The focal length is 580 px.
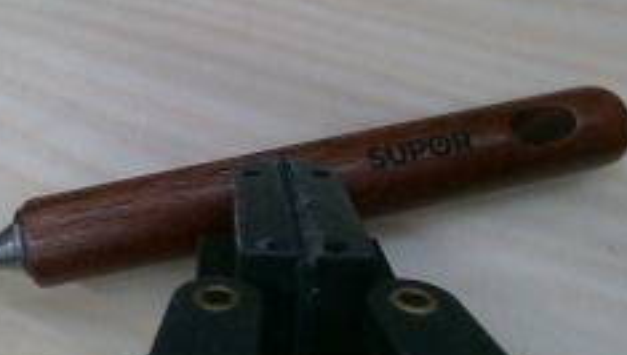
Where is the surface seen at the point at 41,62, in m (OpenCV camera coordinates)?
(-0.069, -0.029, 0.138)

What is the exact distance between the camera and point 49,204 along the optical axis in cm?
10.9

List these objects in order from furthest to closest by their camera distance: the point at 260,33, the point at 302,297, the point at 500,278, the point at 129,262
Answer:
the point at 260,33 → the point at 500,278 → the point at 129,262 → the point at 302,297

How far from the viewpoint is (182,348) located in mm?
61

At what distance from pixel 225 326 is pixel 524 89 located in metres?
0.11

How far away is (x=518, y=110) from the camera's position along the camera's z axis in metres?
0.13

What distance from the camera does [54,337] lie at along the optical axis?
111mm

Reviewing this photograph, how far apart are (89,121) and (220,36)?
4.0 centimetres

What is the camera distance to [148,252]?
0.09m

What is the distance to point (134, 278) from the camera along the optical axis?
0.367 ft

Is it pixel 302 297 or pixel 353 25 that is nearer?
pixel 302 297

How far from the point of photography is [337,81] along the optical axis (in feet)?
0.47

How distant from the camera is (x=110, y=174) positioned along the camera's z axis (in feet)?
0.42

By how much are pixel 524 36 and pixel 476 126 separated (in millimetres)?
43

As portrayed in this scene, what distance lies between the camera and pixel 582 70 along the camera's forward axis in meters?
0.15

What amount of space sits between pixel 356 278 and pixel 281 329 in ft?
0.04

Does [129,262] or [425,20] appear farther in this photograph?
[425,20]

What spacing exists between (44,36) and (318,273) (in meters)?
0.11

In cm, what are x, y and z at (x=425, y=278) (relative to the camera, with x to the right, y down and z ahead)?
(2.3, 2.1, 12.6)

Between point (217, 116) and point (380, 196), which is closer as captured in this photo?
point (380, 196)

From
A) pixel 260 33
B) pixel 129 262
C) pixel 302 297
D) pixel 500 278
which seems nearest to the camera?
pixel 302 297

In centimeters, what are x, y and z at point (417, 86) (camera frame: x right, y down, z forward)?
(2.5, -2.2, 14.6)

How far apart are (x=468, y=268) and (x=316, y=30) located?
2.68 inches
